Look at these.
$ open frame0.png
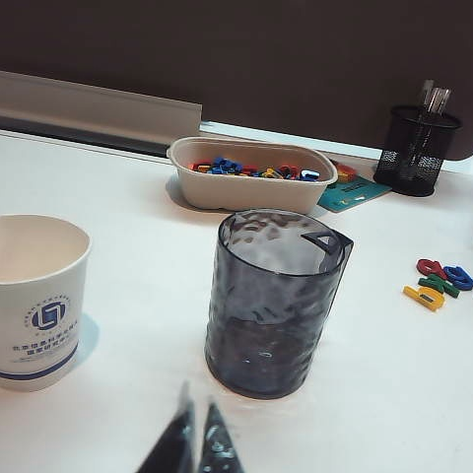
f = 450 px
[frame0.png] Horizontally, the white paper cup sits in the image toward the left.
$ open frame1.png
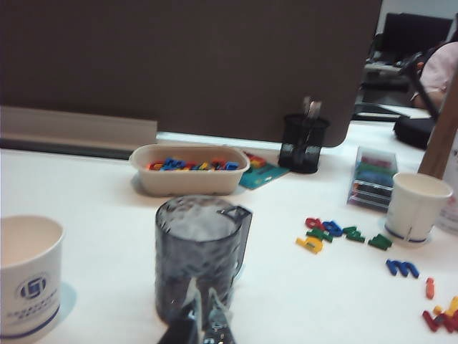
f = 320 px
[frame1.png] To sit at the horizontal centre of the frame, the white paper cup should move left.
